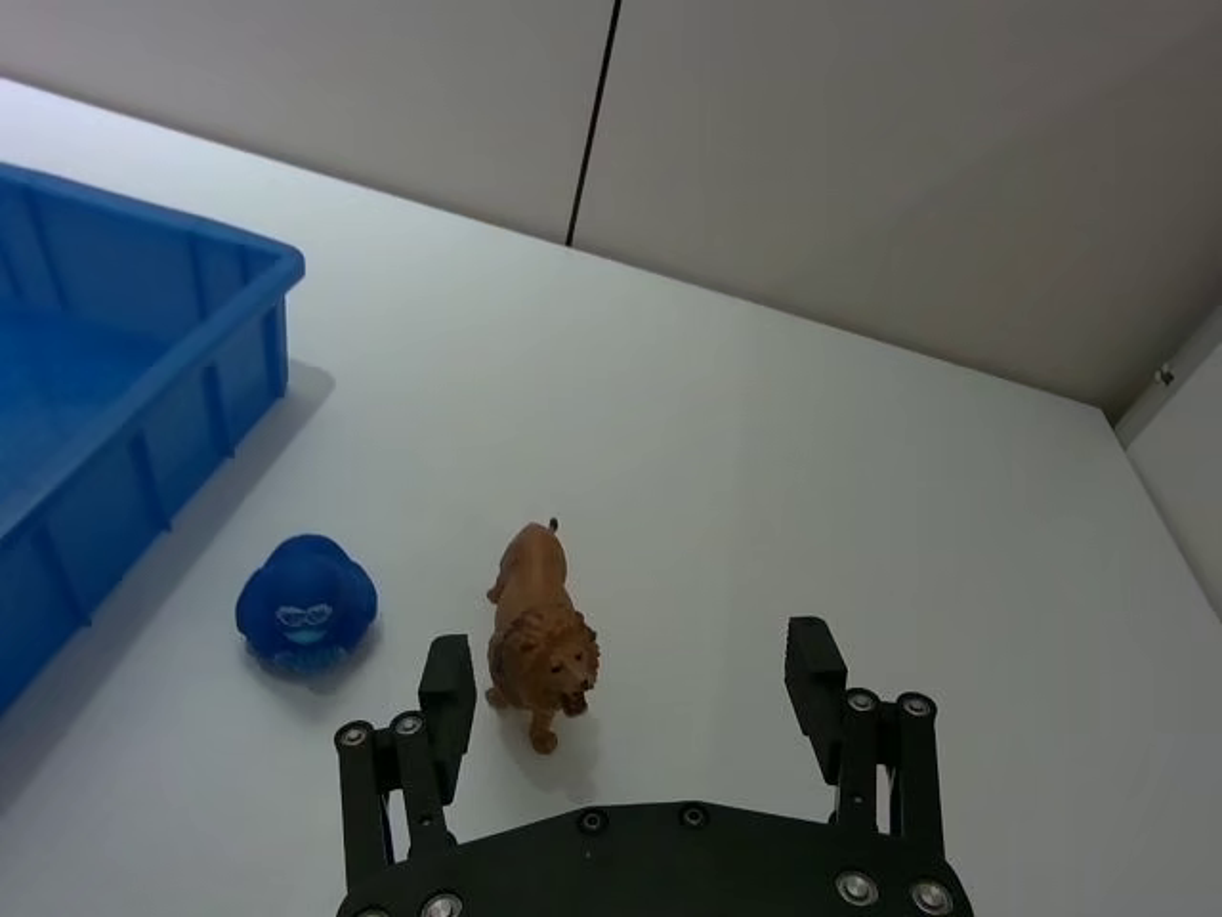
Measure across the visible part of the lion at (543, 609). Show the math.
Real size ~ 8.2 cm
Edges: (543, 524), (543, 753)
Apparent size = 753 - 524 = 229 px
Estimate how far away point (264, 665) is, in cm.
27.1
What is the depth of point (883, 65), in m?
0.46
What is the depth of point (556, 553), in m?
0.27
